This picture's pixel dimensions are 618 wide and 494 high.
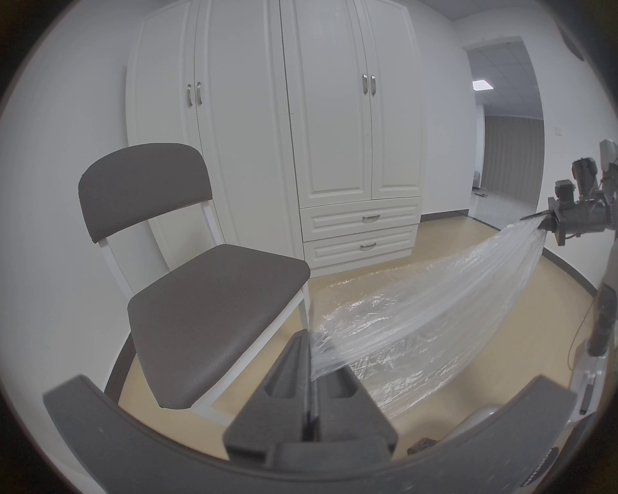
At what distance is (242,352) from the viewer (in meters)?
0.214

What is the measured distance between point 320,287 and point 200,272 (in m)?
0.683

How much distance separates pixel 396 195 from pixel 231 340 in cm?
101.2

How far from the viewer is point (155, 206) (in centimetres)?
34.5

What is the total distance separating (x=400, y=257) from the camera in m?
1.111

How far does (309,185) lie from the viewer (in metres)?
0.766

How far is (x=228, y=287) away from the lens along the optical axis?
32.9 centimetres

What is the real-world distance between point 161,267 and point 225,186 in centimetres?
81.1

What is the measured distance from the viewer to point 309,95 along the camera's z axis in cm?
57.6

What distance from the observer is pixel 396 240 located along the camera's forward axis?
3.366ft

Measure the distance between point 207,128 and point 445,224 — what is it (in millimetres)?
2279

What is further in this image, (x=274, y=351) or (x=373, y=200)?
(x=373, y=200)

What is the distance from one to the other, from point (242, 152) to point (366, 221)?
28.26 inches

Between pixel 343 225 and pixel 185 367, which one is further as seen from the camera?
pixel 343 225

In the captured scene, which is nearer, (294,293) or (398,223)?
(294,293)

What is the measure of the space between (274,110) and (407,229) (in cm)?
101.8

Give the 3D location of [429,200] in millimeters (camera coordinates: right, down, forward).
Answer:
(1353, -526, 1591)

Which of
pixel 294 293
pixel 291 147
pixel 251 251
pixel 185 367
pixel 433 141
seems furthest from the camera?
pixel 433 141

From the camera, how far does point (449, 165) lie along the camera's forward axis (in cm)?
144.0

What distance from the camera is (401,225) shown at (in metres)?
0.976

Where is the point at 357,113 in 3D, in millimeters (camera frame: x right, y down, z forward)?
(230, -636, 646)

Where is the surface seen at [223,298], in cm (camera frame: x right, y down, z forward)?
(-16.9, 10.1, 29.9)

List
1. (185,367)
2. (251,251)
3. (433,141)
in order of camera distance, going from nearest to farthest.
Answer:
(185,367) < (251,251) < (433,141)
